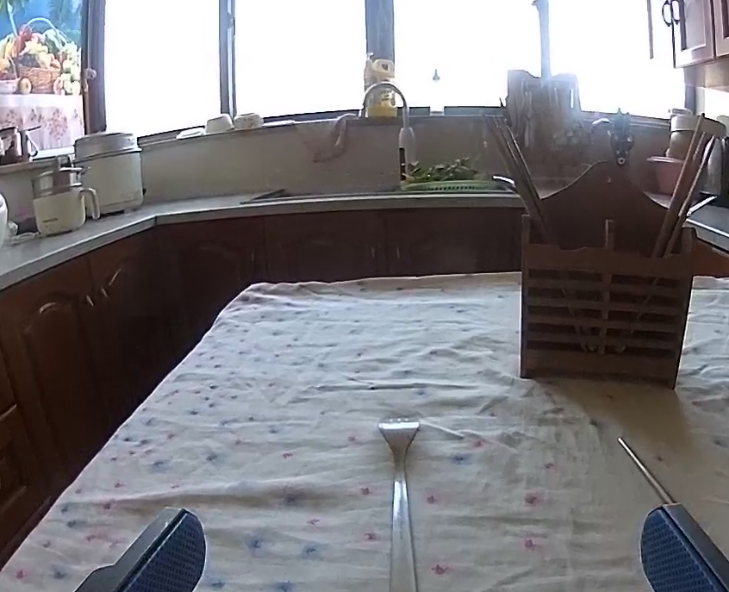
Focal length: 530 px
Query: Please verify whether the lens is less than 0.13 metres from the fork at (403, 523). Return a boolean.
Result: False
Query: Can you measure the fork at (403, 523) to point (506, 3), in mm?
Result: 2195
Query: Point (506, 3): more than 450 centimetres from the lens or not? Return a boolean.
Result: False
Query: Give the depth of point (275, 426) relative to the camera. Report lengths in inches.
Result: 15.0
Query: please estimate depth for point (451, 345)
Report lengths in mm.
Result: 517
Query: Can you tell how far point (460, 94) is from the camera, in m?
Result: 2.023
